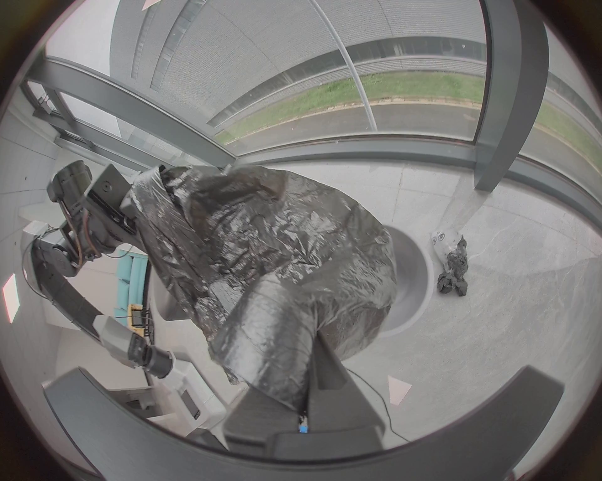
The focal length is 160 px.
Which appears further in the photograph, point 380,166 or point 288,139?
point 288,139

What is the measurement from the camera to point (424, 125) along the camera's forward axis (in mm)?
402

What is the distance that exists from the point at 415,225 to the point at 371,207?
0.167 metres

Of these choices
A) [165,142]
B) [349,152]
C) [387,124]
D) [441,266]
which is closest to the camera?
[441,266]

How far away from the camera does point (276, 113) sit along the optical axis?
0.604 m

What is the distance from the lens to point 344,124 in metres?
0.564

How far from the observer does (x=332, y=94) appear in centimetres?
43.5

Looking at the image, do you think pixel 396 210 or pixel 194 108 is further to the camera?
pixel 194 108

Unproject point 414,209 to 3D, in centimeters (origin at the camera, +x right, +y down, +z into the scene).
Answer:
(37.6, -10.6, 47.2)

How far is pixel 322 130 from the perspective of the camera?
641 mm

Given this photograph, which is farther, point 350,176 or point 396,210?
point 350,176

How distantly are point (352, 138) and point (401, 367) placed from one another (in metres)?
0.866

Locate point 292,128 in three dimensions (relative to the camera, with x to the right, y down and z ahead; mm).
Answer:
(-40, -543, 691)

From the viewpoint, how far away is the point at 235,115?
26.20 inches

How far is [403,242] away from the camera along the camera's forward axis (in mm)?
297

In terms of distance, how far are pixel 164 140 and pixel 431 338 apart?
1575mm

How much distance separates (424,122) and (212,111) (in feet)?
3.147

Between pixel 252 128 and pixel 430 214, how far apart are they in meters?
0.916

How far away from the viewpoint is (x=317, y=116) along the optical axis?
1.849 feet

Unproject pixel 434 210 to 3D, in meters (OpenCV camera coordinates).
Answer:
(0.432, -0.101, 0.433)

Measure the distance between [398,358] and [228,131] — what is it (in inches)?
52.52

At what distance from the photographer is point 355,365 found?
1.499 ft

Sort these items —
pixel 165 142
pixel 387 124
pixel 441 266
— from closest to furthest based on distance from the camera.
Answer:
pixel 441 266
pixel 387 124
pixel 165 142
